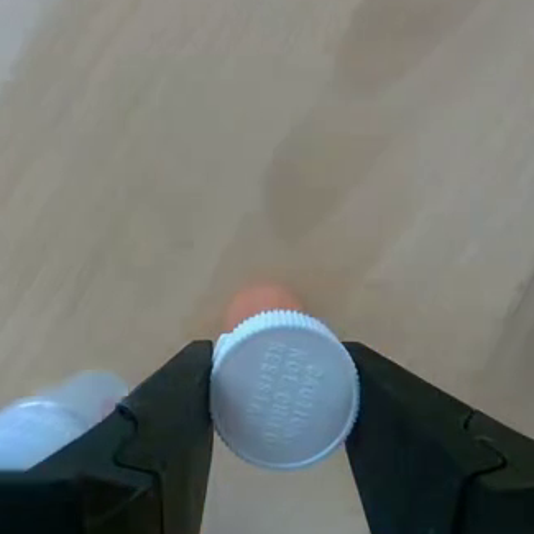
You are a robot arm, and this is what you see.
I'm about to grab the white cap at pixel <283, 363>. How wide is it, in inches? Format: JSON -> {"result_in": 1.0}
